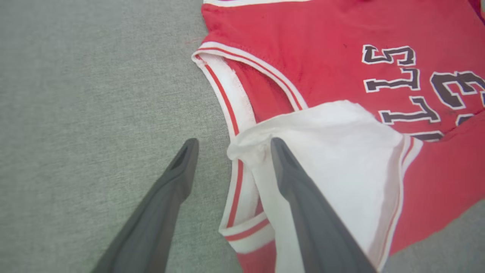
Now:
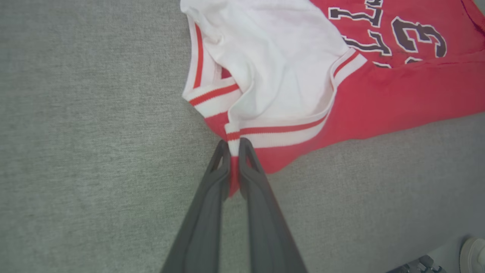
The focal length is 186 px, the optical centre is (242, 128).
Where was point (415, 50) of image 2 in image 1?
[462, 105]
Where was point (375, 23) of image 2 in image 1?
[414, 86]
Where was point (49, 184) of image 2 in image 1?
out of view
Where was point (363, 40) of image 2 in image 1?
[408, 110]
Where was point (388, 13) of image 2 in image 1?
[425, 70]
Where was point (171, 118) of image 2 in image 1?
[227, 245]
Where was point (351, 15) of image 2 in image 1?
[389, 83]
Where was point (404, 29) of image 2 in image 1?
[445, 84]
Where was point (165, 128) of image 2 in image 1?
[222, 259]
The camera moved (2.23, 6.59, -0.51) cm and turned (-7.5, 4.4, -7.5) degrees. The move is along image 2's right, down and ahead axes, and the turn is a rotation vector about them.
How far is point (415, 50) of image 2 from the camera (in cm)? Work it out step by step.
Same point in image 1: (462, 105)
Lens distortion: too large to triangulate
Depth by eye: about 19.0 cm
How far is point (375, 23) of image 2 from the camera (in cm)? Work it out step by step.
Same point in image 1: (414, 86)
Lens distortion: too large to triangulate
Depth by eye: about 18.6 cm
